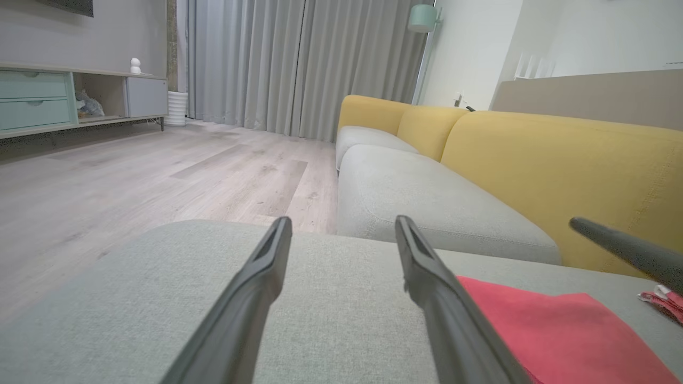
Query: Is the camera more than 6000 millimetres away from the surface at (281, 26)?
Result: No
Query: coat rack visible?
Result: No
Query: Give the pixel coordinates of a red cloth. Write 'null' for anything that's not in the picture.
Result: (560, 335)
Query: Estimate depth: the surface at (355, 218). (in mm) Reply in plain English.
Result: 701 millimetres from the camera.
